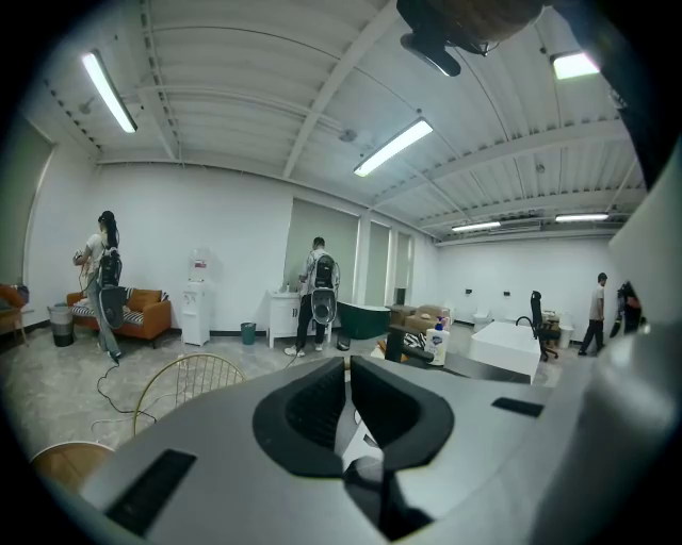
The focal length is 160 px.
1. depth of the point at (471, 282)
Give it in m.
3.817 meters.
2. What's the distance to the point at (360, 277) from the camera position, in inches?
131.0 inches.
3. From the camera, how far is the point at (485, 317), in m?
3.121 meters.
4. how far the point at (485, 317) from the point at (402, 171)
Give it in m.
3.847 meters.
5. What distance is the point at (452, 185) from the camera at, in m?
2.234 meters.
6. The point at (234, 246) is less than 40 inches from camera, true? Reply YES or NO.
NO.
